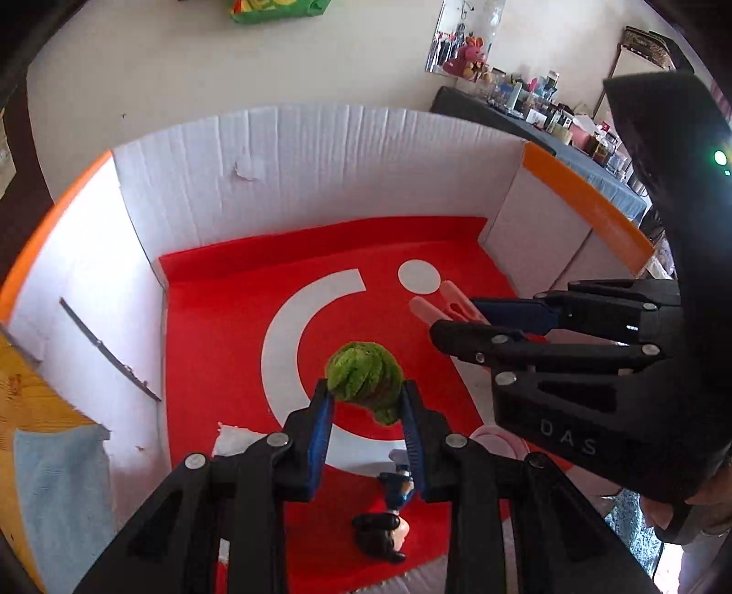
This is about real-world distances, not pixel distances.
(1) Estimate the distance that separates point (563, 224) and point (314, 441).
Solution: 0.229 m
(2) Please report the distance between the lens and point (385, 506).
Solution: 0.116 m
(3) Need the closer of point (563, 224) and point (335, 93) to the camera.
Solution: Point (563, 224)
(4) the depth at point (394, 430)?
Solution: 0.142 m
